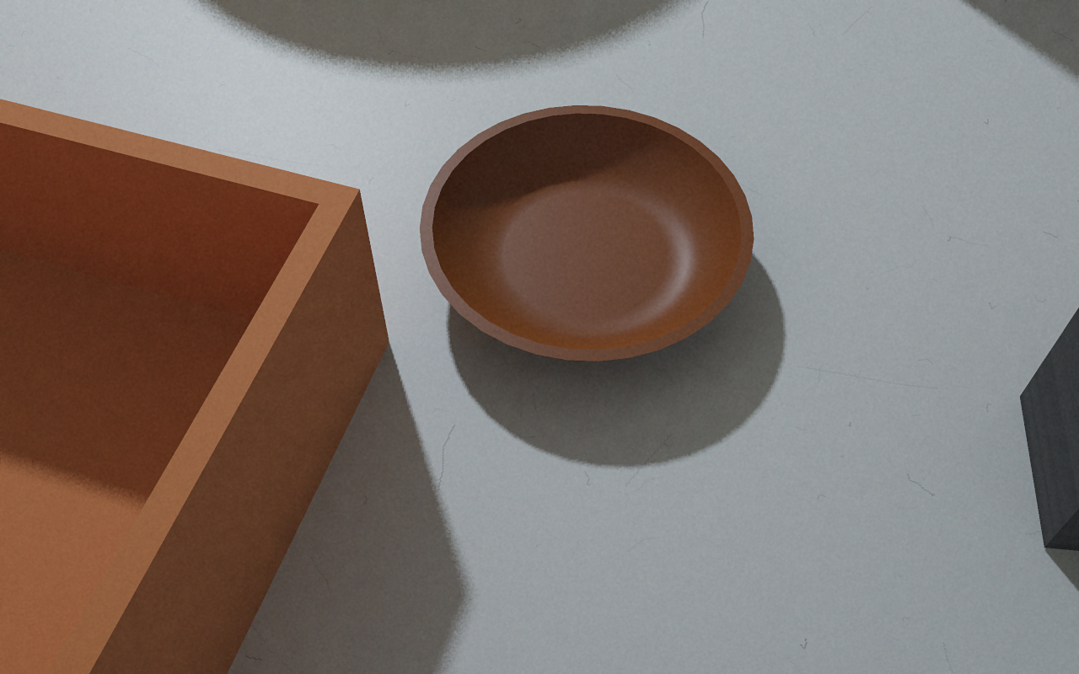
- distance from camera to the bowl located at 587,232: 0.283 m
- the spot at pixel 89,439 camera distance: 0.250 m
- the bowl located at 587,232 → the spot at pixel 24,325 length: 0.137 m
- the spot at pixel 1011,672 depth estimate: 0.224 m
